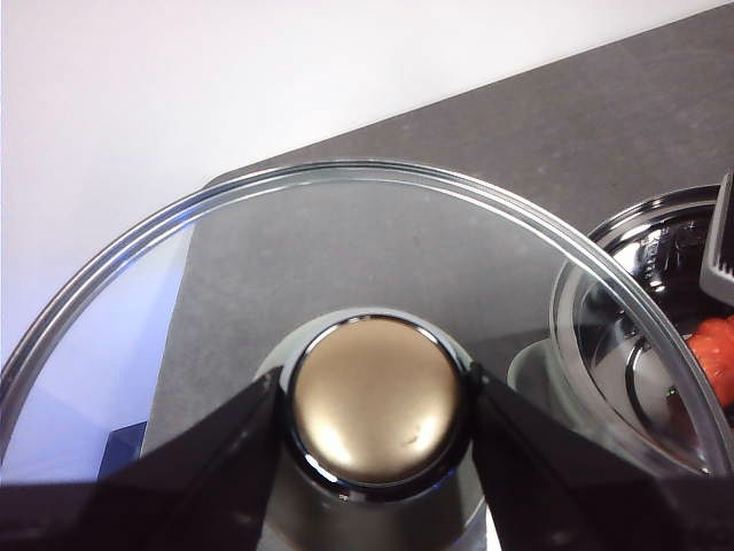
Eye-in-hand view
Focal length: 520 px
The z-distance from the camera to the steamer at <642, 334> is 177 millimeters.
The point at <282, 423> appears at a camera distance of 115 millimeters.
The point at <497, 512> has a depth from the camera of 103 millimeters.
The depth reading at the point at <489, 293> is 565 millimeters.
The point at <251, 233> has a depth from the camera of 778 millimeters.
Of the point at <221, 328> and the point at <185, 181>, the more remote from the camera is the point at <185, 181>.
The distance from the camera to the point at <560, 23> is 759 millimeters.
